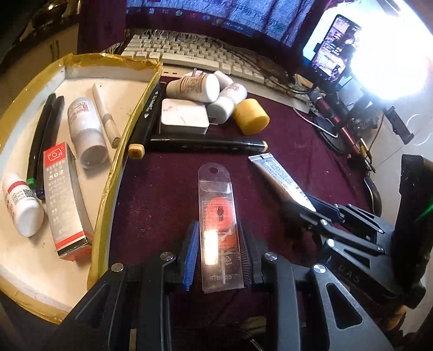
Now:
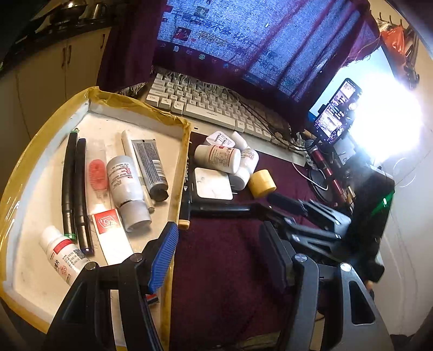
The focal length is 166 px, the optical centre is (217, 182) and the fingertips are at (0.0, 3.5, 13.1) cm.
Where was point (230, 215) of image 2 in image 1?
[207, 148]
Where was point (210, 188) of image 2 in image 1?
[179, 115]
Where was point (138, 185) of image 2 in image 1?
[95, 117]
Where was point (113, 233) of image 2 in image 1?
[58, 164]
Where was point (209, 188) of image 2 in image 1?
[177, 115]
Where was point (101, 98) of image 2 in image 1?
[75, 61]
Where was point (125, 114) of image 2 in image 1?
[98, 70]
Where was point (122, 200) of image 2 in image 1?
[76, 133]
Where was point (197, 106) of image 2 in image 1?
[175, 53]
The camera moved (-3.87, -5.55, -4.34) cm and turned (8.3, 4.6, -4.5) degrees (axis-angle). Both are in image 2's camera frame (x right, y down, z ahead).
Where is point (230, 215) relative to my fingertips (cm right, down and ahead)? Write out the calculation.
In image 1: (207, 148)
Lens distortion: small
With the camera's turn undone = (207, 148) rotated by (-8.3, -4.6, 4.5) degrees = (196, 171)
Disparity in y = 171 - 215 = -44 px
Pixels from centre = 171 - 182 = -11 px
Depth = (focal length * move down - pixels from centre * move ahead) / disparity = (166 * (-5.55) - (-11) * (-4.34)) / (-44) = (-921.3 - 47.74) / (-44) = -969.04 / (-44) = 22.0 cm
Right of the camera = (x - centre x) * depth / focal length = (230 - 217) * 22.0 / 166 = 1.7 cm
Down from the camera = (y - centre y) * depth / focal length = (215 - 182) * 22.0 / 166 = 4.4 cm
Offset = (right, down, depth) - fingertips = (1.7, 4.4, 22.0) - (0.0, 3.5, 13.1) = (1.7, 0.9, 8.9) cm
Between the fingers? no
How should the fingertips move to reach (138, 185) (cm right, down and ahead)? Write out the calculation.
In image 1: (95, 117)
Lens distortion: too large to triangulate
Depth: about 15.4 cm
Right of the camera: about -7.9 cm
Down from the camera: about 0.3 cm
Offset = (right, down, depth) - fingertips = (-7.9, 0.3, 15.4) - (0.0, 3.5, 13.1) = (-7.9, -3.2, 2.3) cm
Between the fingers? no
